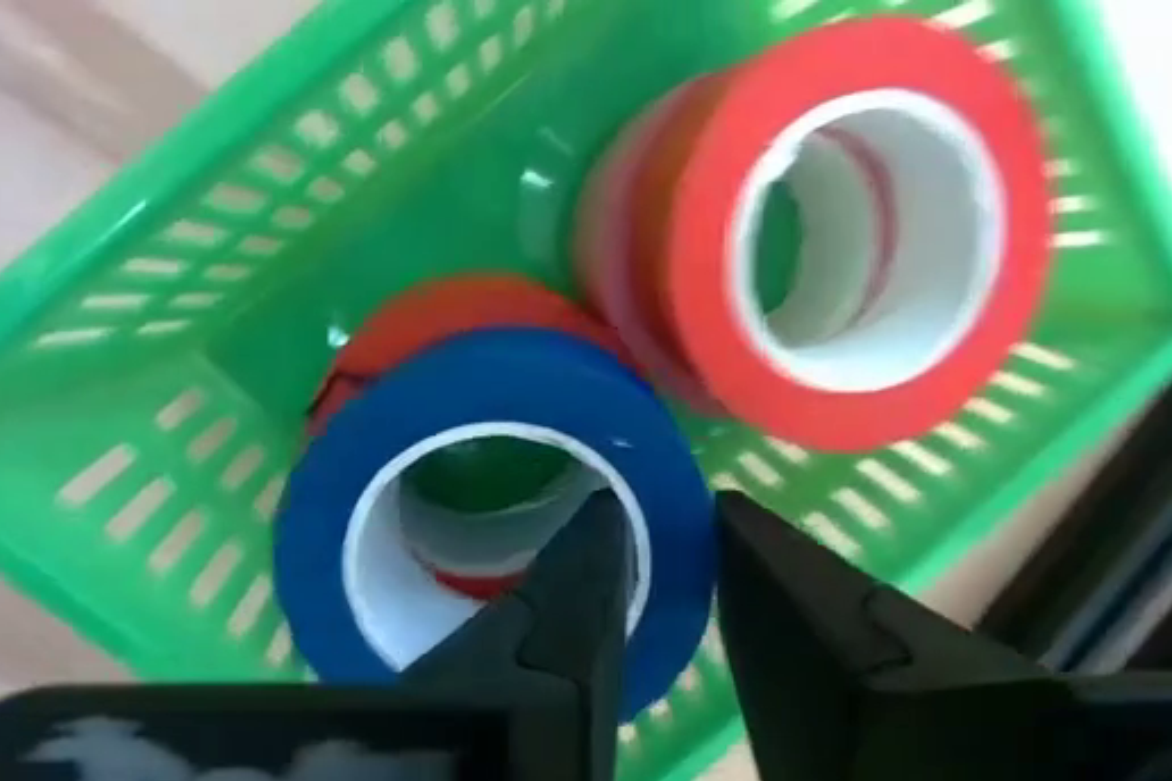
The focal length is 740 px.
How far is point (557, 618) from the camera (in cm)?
6.7
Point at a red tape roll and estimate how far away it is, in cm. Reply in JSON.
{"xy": [882, 78], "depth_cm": 9.5}
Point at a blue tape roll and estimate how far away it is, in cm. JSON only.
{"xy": [530, 378], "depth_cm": 9.4}
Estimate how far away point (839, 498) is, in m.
0.139
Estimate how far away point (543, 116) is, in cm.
13.9
